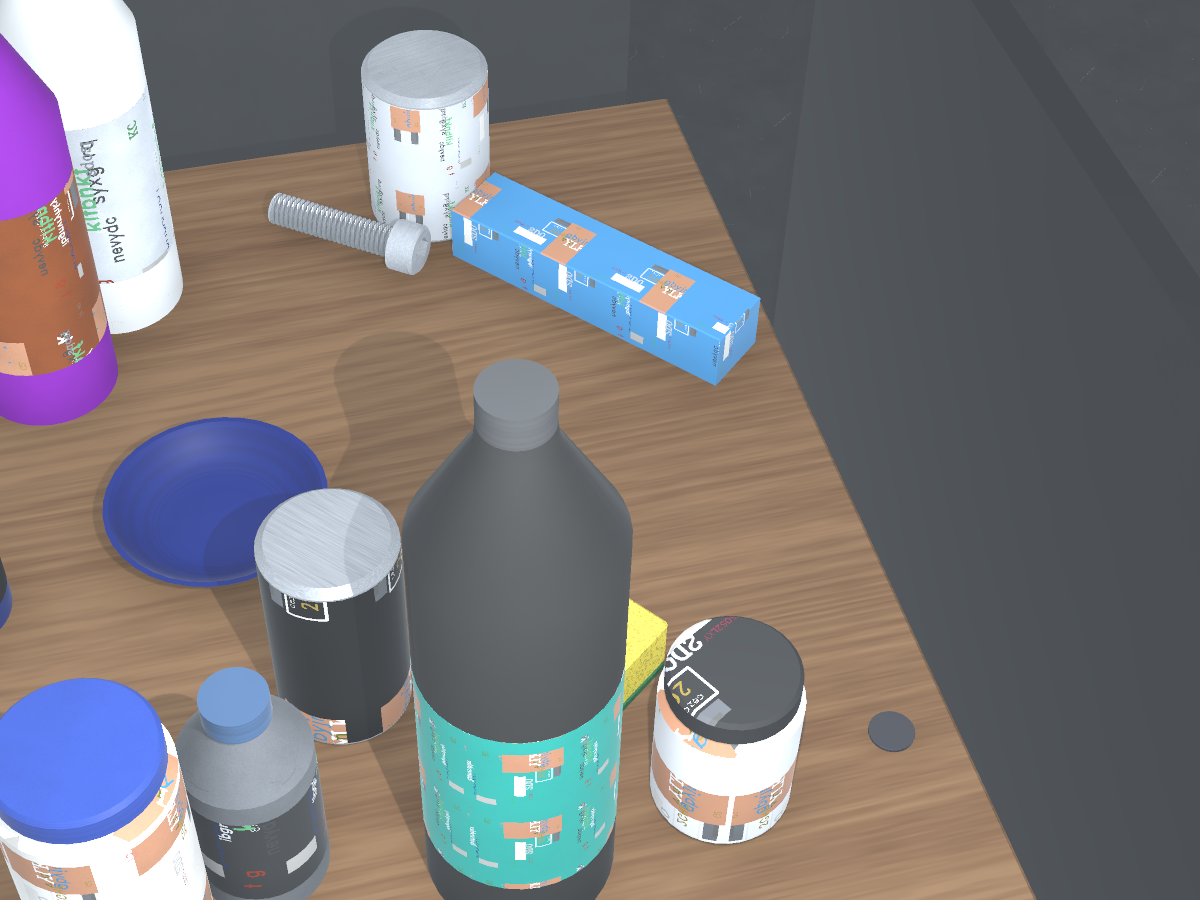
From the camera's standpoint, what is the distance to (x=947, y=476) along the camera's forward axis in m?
1.195

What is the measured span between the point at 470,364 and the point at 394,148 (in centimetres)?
13.6

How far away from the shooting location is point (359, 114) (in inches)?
54.80

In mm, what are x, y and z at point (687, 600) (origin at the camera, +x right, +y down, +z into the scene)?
(46, 79, 1007)

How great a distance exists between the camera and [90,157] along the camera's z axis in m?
1.031

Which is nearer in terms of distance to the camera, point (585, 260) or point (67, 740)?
point (67, 740)

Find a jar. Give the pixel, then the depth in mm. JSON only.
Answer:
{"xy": [95, 798], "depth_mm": 744}

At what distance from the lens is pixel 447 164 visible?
1.140 meters

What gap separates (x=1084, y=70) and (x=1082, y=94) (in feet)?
0.161

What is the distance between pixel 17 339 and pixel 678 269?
0.371 m

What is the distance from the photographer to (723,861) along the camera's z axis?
2.967ft

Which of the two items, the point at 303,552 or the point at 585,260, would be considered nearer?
the point at 303,552

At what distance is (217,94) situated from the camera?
4.421ft

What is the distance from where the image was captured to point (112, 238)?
1.075 m

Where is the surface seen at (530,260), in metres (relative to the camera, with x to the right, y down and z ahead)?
(-0.041, -0.112, 1.138)

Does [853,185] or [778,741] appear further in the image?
[853,185]

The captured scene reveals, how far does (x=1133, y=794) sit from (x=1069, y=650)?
0.088 metres

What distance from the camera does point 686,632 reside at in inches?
34.27

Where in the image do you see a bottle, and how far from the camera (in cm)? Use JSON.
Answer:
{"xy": [254, 790], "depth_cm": 81.1}
